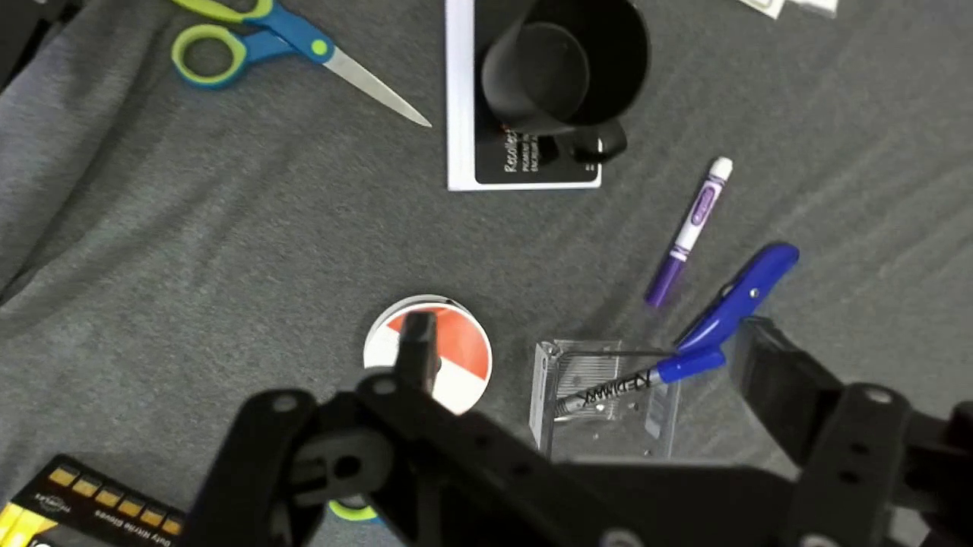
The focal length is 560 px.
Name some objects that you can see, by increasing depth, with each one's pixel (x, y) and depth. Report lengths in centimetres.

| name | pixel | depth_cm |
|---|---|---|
| blue and green scissors | [286, 33] | 38.4 |
| black mug | [566, 71] | 39.9 |
| round tape roll | [464, 351] | 44.5 |
| purple marker | [721, 169] | 47.9 |
| clear plastic box | [641, 425] | 49.0 |

